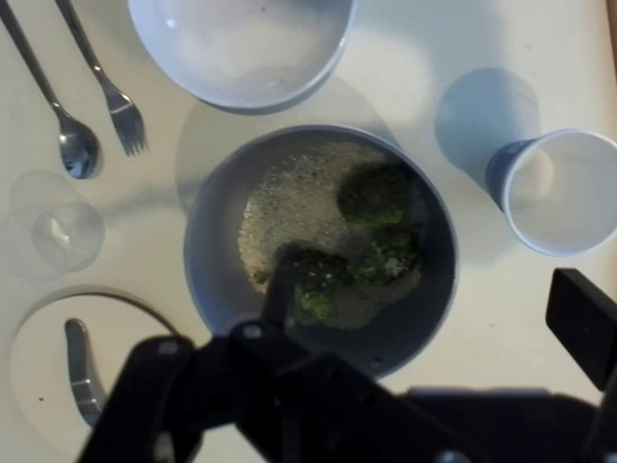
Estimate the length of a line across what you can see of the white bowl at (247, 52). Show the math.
Actual size ≈ 15.2 cm
Edges: (150, 54), (340, 54)
Apparent size = 340 − 150 = 190 px
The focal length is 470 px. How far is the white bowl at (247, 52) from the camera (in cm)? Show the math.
Depth = focal length × actual size ÷ apparent size = 470 × 15.2 ÷ 190 = 37.6 cm
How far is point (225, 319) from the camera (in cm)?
37.5
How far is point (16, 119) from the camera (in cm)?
44.6
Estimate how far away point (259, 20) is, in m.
0.403
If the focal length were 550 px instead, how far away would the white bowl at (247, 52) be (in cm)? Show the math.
Depth = focal length × actual size ÷ apparent size = 550 × 15.2 ÷ 190 = 44.0 cm
